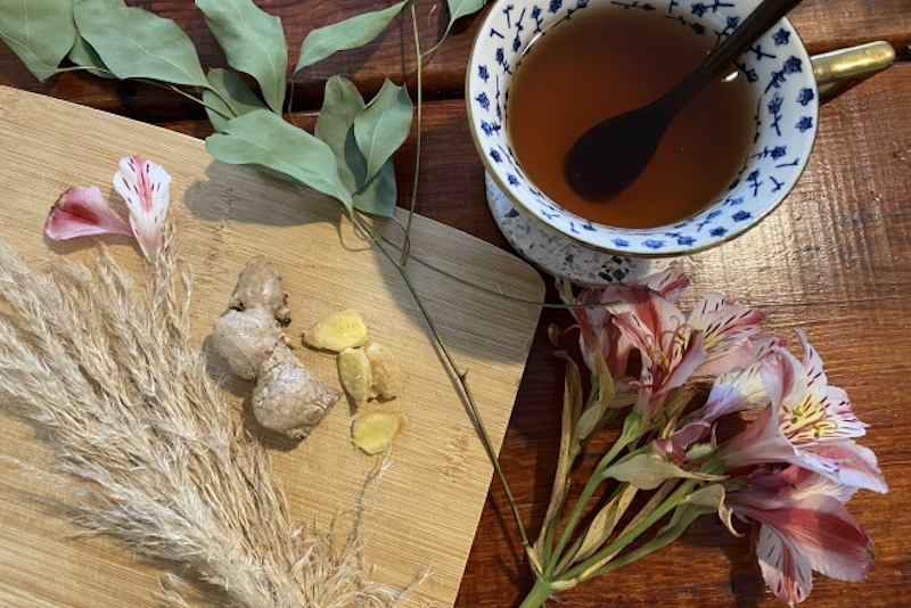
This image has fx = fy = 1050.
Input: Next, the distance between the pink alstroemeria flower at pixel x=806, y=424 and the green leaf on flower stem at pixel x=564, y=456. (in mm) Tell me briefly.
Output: roughly 76 mm
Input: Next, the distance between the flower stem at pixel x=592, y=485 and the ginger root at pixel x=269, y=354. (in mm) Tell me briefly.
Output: roughly 111 mm
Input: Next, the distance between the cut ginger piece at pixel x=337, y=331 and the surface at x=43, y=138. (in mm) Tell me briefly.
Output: roughly 118 mm
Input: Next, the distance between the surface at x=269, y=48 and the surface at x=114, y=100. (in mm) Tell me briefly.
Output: roughly 61 mm
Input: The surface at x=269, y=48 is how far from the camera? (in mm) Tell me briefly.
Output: Roughly 348 mm.
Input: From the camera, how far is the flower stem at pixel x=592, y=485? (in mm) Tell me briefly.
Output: Maybe 338 mm.
